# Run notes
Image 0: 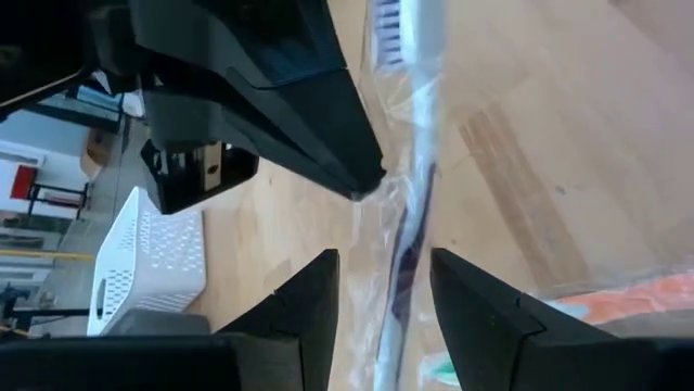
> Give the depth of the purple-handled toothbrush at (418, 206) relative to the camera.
22.9 cm.
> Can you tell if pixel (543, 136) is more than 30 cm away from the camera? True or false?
False.
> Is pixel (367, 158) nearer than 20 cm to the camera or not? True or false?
True.
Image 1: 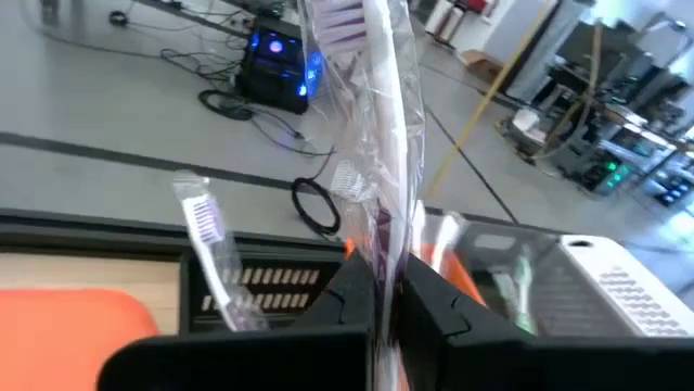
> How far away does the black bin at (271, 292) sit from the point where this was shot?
24.8 cm.
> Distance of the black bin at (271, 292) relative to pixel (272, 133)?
197.1 cm.
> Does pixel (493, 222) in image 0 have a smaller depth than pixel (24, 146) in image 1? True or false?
True.
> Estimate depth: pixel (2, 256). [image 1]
20.7 cm.
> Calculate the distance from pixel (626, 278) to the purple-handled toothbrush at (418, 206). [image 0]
11.4 cm.
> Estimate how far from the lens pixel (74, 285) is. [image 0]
447.8 cm.
